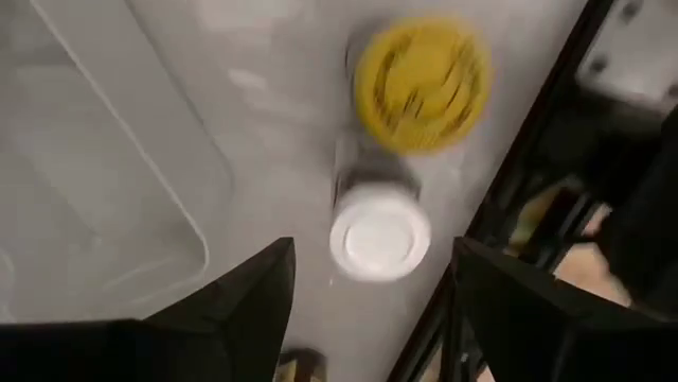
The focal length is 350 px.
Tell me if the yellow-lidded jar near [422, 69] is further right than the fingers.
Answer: Yes.
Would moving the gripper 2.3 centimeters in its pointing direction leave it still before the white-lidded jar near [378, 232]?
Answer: Yes.
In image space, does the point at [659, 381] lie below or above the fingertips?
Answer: In the photo, the point at [659, 381] is below the fingertips.
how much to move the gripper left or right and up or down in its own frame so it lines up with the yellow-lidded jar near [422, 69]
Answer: Move the gripper 1.6 centimeters right and 5.4 centimeters up.
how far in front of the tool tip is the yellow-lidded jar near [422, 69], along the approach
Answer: That'd be 3.2 centimeters.
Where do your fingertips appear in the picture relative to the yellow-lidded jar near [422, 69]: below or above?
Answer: In the picture, the fingertips are below the yellow-lidded jar near [422, 69].
